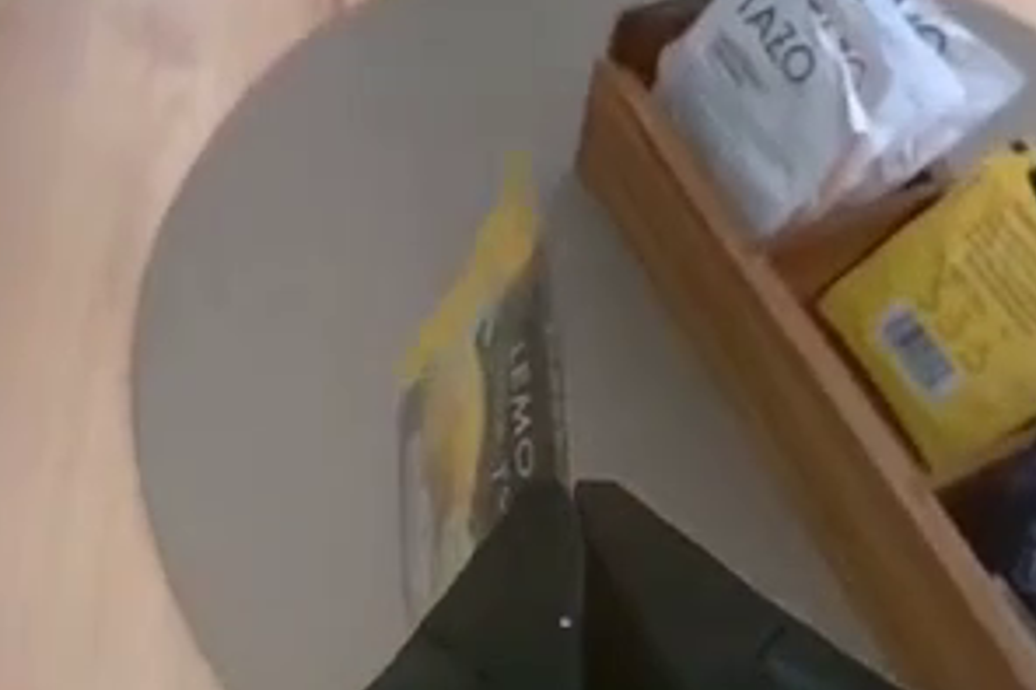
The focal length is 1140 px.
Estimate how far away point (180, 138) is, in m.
0.39
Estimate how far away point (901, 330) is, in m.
0.33
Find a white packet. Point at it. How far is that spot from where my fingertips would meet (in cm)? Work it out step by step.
Where the fingertips would meet: at (579, 535), depth: about 10.9 cm
White packet: at (750, 75), depth: about 32.0 cm
Forward = object depth - fingertip depth = 32.0 - 10.9 = 21.1 cm
Right of the fingertips: about 6.9 cm
Down from the fingertips: about -9.4 cm
Distance = sqrt(forward^2 + right^2 + down^2) = sqrt(21.1^2 + 6.9^2 + (-9.4)^2) = 24.1 cm
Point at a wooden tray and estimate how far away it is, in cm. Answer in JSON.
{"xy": [971, 653], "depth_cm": 26.8}
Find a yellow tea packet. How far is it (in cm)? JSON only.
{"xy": [1002, 295], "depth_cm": 30.5}
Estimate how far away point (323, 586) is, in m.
0.30
